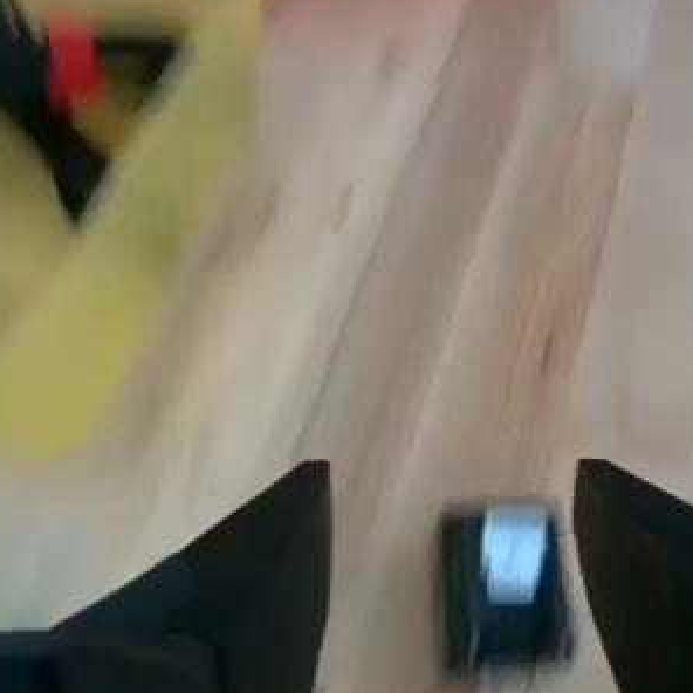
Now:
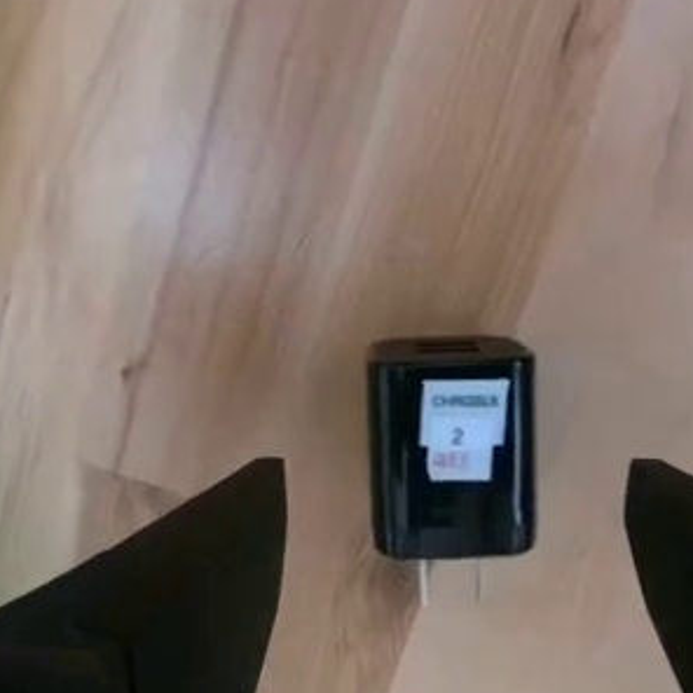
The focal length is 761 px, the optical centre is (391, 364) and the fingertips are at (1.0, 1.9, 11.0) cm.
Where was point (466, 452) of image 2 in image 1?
[515, 579]
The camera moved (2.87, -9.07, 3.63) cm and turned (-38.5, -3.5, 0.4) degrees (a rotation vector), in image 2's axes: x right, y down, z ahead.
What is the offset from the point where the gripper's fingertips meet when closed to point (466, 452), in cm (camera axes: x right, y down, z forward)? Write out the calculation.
Match in image 1: (515, 579)
Lens distortion: small
Corrected for the turn = (515, 579) rotated by (38.5, 3.5, -0.4) degrees = (571, 43)
Disparity in y = 43 - 452 = -409 px
Pixels from centre = 43 - 364 = -321 px
Depth = (focal length * move down - pixels from centre * move ahead) / disparity = (761 * (-9.07) - (-321) * 3.63) / (-409) = (-6902.27 - (-1165.23)) / (-409) = -5737.04 / (-409) = 14.0 cm
Right of the camera = (x - centre x) * depth / focal length = (466 - 391) * 14.0 / 761 = 1.4 cm
Down from the camera = (y - centre y) * depth / focal length = (452 - 364) * 14.0 / 761 = 1.6 cm
Offset = (right, down, depth) - fingertips = (1.4, 1.6, 14.0) - (1.0, 1.9, 11.0) = (0.4, -0.3, 3.0) cm
If I closed now, would that point be between the fingertips? no
